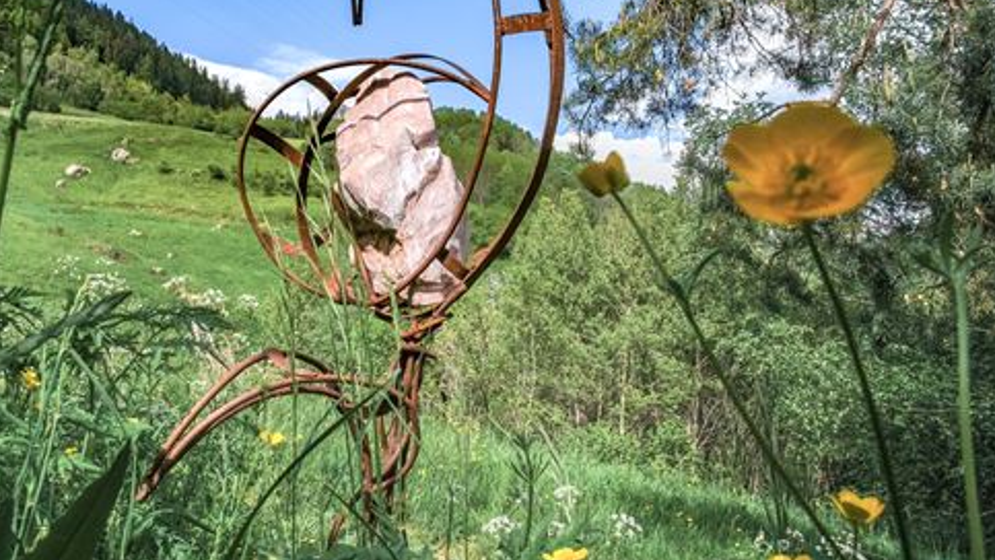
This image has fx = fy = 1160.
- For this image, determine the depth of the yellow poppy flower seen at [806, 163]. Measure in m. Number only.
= 0.19
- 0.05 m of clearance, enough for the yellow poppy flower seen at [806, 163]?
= Yep.
